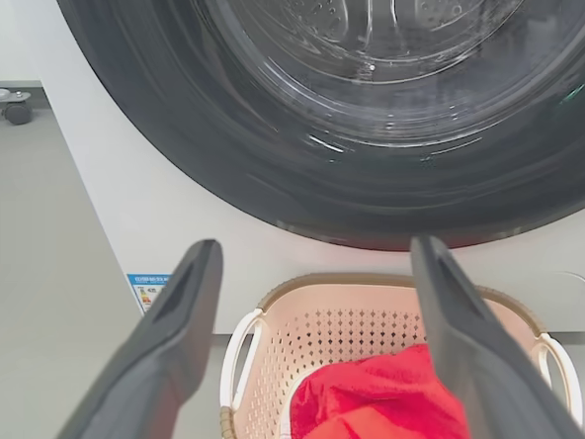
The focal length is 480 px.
Q1. Tell me how far into the scene the point at 331,296 sits, measured from the camera. (Unit: metres)
A1. 0.523m

Q2. Tell me how far into the scene the point at 363,239 sits, measured from the camera. (Unit: metres)
A2. 0.434m

Q3. Tell me how far into the scene the point at 129,10 sits, measured from the camera. (Unit: metres)
A3. 0.330m

Q4. Tell me how far into the scene the point at 348,97 sits, measured from the camera. (Unit: metres)
A4. 0.424m

Q5. Tell me how far into the scene the point at 126,111 sits, measured from the camera. (Unit: metres)
A5. 0.379m

Q6. Tell me how far into the scene the point at 328,339 sits, measured from the camera. (Unit: metres)
A6. 0.558m

Q7. Give the depth of the point at 37,341 relative to the camera. (Unit: metres)
A7. 0.663m

Q8. Not the pixel distance, the real one: how far is the point at 363,239 from the point at 129,10? (Unit: metres)
A8. 0.263m

